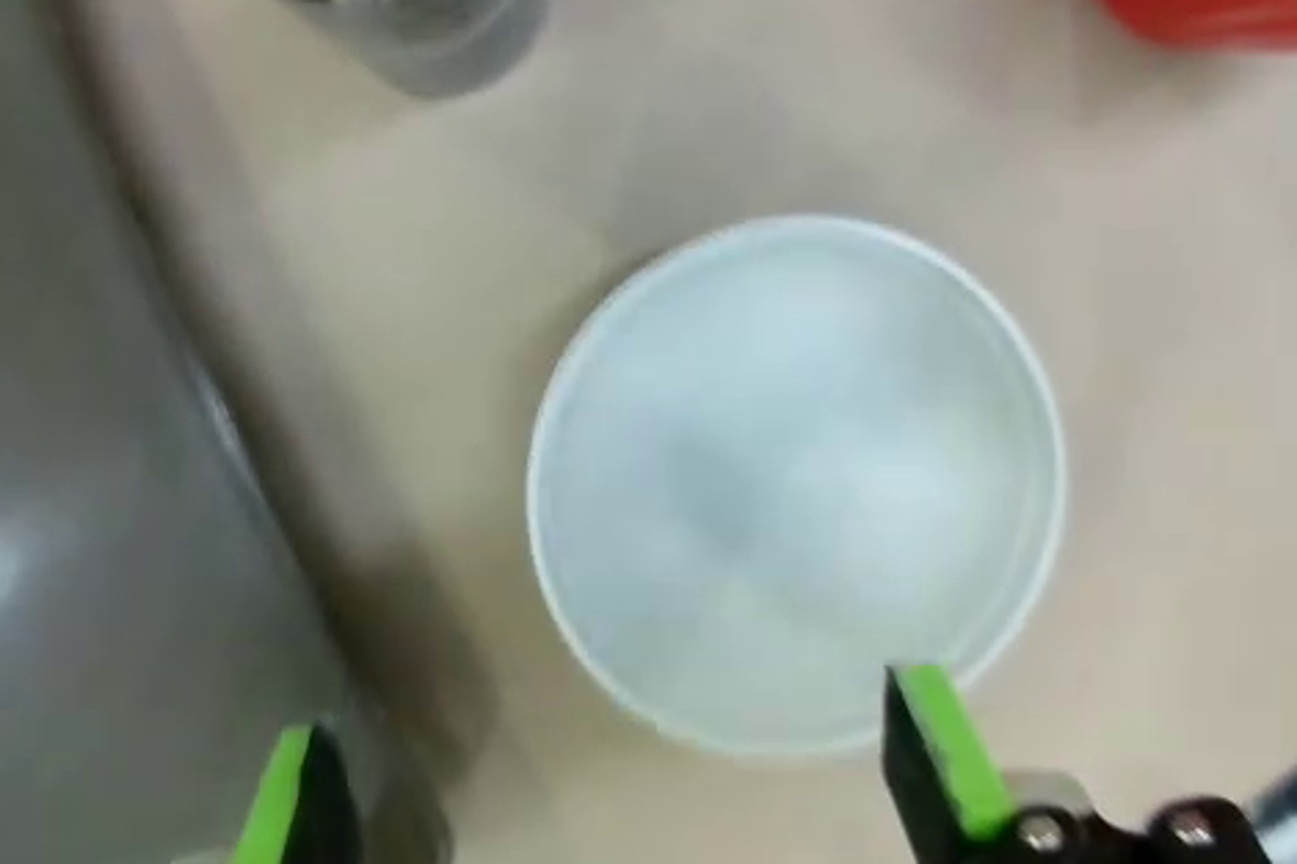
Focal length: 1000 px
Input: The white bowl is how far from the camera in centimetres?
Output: 24.4 centimeters.
